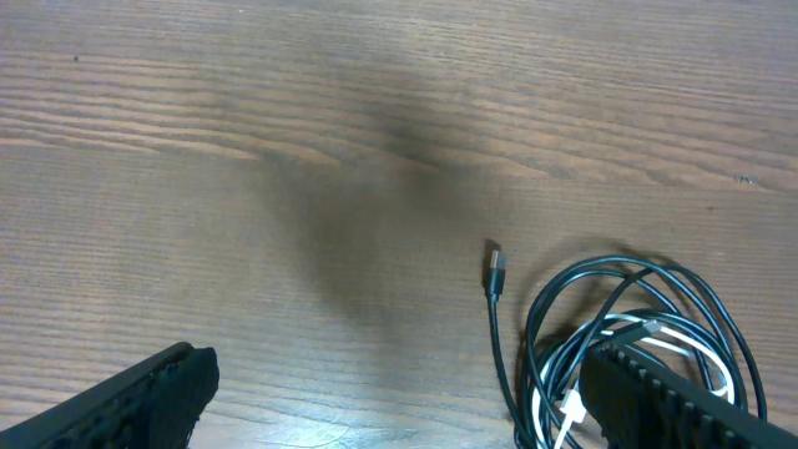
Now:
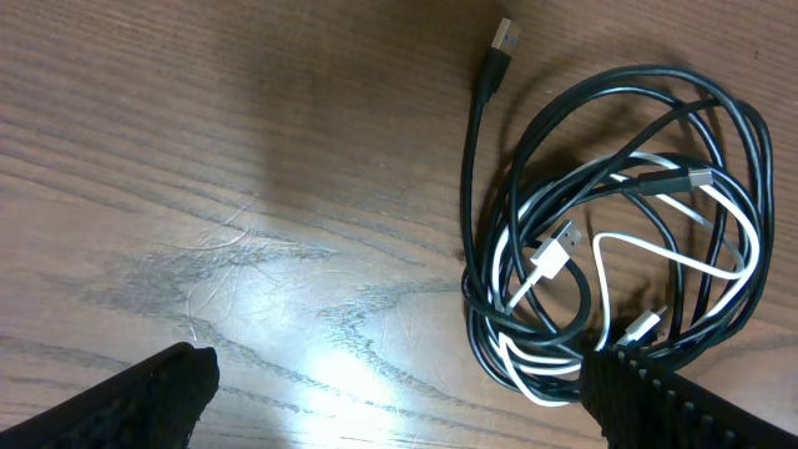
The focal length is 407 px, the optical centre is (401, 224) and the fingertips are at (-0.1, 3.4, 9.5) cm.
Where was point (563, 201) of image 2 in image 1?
[571, 359]
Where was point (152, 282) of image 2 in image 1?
out of view
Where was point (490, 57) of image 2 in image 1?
[491, 274]
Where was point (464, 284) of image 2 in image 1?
[516, 440]
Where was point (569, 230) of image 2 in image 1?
[580, 381]
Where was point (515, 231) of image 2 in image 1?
[542, 389]
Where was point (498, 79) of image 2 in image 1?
[500, 285]
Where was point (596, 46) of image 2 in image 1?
[561, 249]
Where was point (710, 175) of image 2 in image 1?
[657, 323]
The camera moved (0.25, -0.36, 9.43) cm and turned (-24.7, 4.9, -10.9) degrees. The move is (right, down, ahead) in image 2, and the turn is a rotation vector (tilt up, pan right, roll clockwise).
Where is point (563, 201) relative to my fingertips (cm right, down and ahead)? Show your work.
Match in image 1: (571, 359)
Lens distortion: small
Corrected for the turn = (571, 359) rotated by (24.7, -4.9, 10.9) degrees = (513, 202)
Shift in x = 513 - 563 = -50 px
Pixels from centre = 513 - 401 = 112 px
Depth = (focal length * move right - pixels from centre * move ahead) / shift = (407 * 0.25 - 112 * 9.43) / (-50) = (101.75 - 1056.16) / (-50) = -954.41 / (-50) = 19.1 cm
Right of the camera = (x - centre x) * depth / focal length = (563 - 401) * 19.1 / 407 = 7.6 cm
Down from the camera = (y - centre y) * depth / focal length = (201 - 224) * 19.1 / 407 = -1.1 cm
From the fingertips = (right, down, depth) - fingertips = (7.6, -1.1, 19.1) - (-0.1, 3.4, 9.5) = (7.7, -4.5, 9.6) cm
Would the fingertips close on that exact spot? no
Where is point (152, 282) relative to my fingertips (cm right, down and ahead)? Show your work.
Match in image 1: out of view, so can't triangulate
Estimated depth: about 18.6 cm
Right of the camera = (x - centre x) * depth / focal length = (152 - 401) * 18.6 / 407 = -11.4 cm
Down from the camera = (y - centre y) * depth / focal length = (282 - 224) * 18.6 / 407 = 2.7 cm
From the fingertips = (right, down, depth) - fingertips = (-11.4, 2.7, 18.6) - (-0.1, 3.4, 9.5) = (-11.3, -0.7, 9.1) cm
Would the fingertips close on that exact spot? no
